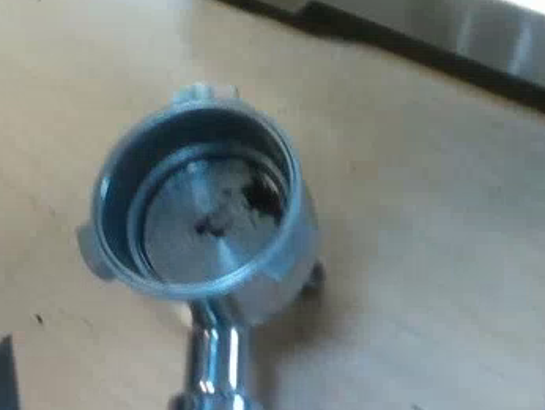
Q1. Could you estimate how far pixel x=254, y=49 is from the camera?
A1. 37.0 cm

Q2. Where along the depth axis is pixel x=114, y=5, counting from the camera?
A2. 40.0 cm

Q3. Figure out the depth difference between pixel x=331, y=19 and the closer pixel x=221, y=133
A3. 9.3 cm

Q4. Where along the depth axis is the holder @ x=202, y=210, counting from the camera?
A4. 27.6 cm

